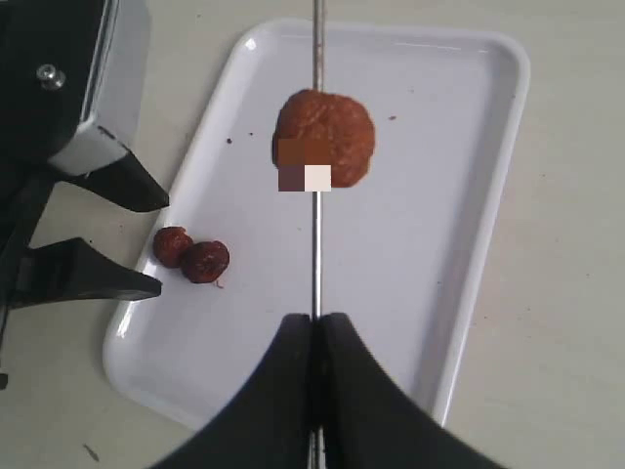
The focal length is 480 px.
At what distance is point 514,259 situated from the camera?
0.805 feet

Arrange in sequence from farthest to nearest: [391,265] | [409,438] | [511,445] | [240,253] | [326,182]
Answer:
[240,253]
[391,265]
[511,445]
[326,182]
[409,438]

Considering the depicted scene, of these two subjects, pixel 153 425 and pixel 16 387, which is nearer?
pixel 153 425

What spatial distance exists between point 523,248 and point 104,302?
9.88 inches

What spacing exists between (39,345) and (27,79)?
0.746 feet

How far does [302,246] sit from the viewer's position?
28.3 centimetres

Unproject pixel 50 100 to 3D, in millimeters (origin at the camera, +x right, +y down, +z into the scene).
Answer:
(-78, -34, 145)

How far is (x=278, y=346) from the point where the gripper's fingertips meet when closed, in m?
0.024

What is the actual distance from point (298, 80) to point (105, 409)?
0.778 feet

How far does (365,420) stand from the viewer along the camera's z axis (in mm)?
73

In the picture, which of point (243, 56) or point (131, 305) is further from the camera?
point (243, 56)

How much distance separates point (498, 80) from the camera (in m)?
0.281

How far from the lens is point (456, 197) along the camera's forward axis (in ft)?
0.871

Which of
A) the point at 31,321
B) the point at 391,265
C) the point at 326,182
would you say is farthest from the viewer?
the point at 31,321

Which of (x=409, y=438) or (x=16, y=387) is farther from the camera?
(x=16, y=387)

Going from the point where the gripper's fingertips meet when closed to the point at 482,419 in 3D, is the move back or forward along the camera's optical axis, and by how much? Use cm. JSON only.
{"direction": "forward", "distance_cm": 10.5}

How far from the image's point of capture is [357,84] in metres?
0.311

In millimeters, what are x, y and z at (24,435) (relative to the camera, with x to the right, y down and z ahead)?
(-173, 133, 294)

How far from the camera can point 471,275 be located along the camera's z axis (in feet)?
0.813

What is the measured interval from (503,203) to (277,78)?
6.73 inches

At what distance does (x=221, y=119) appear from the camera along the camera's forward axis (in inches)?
13.01

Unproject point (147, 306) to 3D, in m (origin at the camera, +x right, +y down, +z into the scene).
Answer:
(-0.101, 0.056, 0.298)

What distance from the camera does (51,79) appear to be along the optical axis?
0.474 feet

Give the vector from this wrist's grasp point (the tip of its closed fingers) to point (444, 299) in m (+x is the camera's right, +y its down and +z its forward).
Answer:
(0.067, 0.009, 0.128)

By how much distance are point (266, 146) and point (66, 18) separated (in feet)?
0.572

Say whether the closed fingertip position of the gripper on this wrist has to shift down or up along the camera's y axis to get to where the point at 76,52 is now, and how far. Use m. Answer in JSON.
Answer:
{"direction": "up", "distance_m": 0.083}

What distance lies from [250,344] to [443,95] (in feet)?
0.606
